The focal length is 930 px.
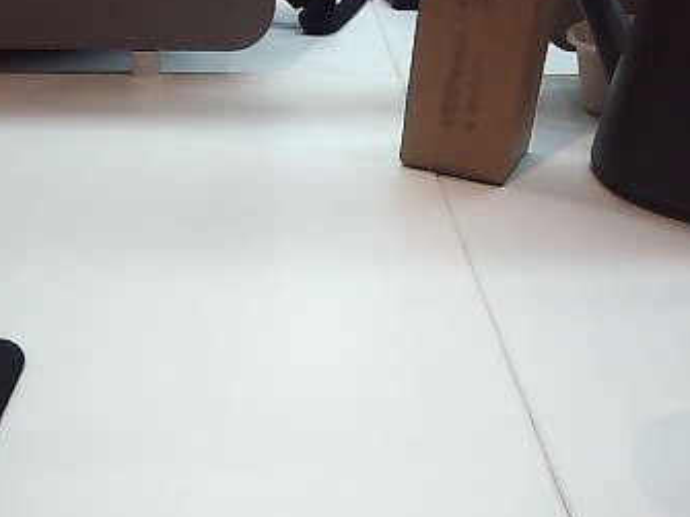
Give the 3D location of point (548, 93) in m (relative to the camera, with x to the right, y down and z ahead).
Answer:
(0.155, -0.124, 0.743)

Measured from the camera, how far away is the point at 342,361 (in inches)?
15.71

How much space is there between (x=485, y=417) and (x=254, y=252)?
16.9cm

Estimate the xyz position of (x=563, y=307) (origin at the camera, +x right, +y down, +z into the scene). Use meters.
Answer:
(0.102, 0.024, 0.448)

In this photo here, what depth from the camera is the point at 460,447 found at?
0.349 m

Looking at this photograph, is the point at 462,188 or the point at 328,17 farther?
the point at 328,17

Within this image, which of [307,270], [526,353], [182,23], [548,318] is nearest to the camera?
[526,353]

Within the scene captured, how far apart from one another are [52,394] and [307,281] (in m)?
0.143

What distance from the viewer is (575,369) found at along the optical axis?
1.314ft

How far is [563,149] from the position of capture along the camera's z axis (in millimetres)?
636

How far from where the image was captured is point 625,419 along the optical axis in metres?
0.371

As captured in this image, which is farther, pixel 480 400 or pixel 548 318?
pixel 548 318

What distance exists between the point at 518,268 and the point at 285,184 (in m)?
0.158

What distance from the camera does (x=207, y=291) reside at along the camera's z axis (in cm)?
44.7

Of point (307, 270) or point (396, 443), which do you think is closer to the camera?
point (396, 443)

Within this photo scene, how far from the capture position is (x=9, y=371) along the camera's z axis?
37.5 centimetres

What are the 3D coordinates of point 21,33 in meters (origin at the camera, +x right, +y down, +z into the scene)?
(-0.242, -0.167, 0.707)

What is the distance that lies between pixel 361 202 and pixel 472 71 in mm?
97

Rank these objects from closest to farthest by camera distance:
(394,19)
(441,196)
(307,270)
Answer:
(307,270), (441,196), (394,19)

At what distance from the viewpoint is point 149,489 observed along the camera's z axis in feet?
1.049

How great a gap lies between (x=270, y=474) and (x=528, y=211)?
0.901 feet

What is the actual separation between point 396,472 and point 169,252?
0.200 meters

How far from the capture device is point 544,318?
439 millimetres
